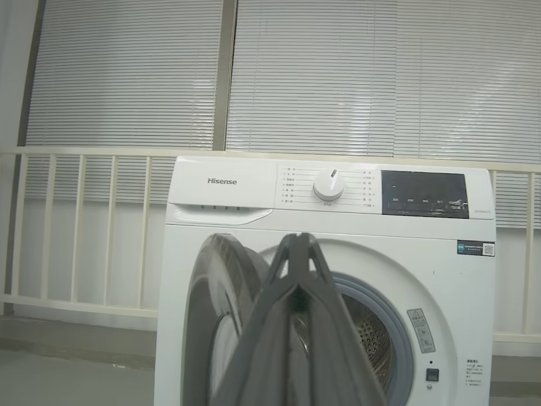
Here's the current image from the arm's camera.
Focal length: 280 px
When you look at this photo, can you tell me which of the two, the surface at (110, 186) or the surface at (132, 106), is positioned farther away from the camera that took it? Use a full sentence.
Between the surface at (110, 186) and the surface at (132, 106), the object deeper in the scene is the surface at (132, 106).

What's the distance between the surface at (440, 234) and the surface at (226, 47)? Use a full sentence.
Measured point to point, the surface at (440, 234) and the surface at (226, 47) are 1.61 meters apart.

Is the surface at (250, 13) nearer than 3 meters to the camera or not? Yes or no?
yes

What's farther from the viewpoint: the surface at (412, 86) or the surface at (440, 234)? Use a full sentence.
Of the surface at (412, 86) and the surface at (440, 234), the one with the larger depth is the surface at (412, 86).

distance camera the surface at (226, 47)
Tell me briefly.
The depth of the surface at (226, 47) is 1.63 meters.

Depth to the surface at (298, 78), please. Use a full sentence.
The distance between the lens and the surface at (298, 78) is 1.55 meters.

